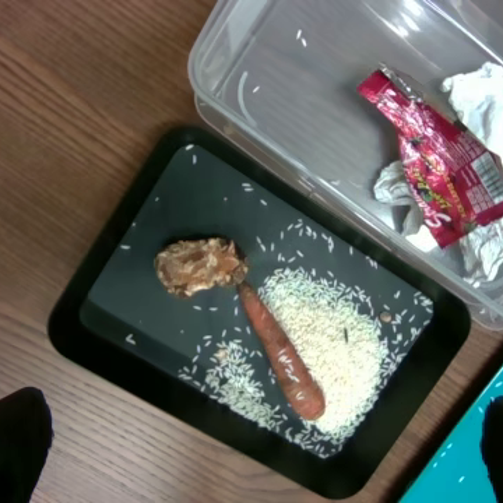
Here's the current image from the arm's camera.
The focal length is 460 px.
### I need the actual distance from the large teal tray at pixel <452, 481> to the black tray at pixel <116, 301>, not the on-screen one. (Unit: cm) Just the number.
33.5

